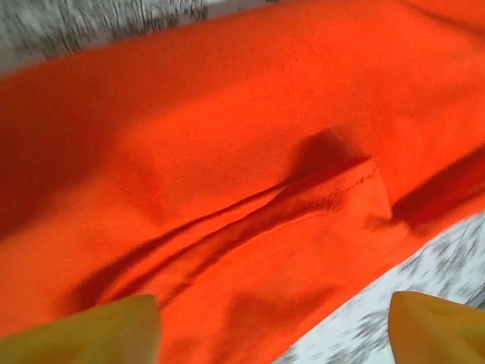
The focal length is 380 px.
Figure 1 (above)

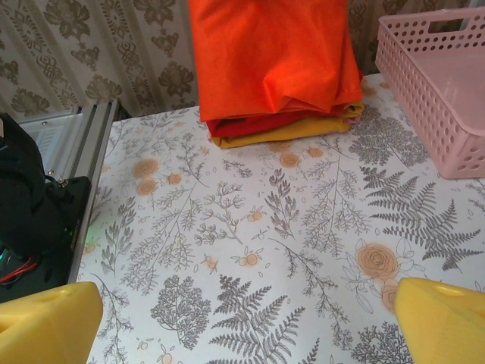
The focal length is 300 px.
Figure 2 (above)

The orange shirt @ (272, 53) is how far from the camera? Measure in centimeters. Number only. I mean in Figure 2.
36.0
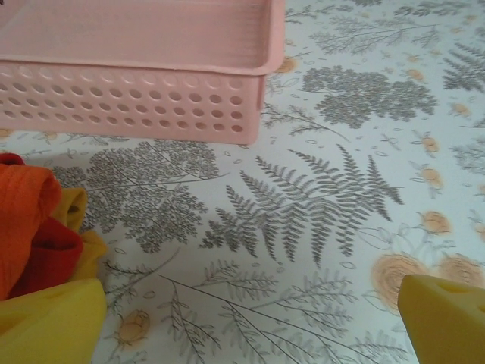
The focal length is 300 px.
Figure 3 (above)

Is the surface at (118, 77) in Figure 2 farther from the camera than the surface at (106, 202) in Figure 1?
Yes
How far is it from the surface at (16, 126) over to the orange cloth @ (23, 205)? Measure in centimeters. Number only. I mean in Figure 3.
18.7
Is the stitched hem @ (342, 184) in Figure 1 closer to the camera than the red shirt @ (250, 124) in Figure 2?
Yes
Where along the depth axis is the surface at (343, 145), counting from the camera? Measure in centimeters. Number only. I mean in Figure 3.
25.8
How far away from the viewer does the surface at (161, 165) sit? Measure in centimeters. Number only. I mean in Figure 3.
24.5
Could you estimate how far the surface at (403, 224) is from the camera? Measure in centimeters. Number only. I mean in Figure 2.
32.7
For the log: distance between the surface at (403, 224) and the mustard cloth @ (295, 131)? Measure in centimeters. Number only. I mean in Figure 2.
18.8
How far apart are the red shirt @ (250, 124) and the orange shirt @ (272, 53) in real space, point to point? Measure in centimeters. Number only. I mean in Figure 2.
9.5
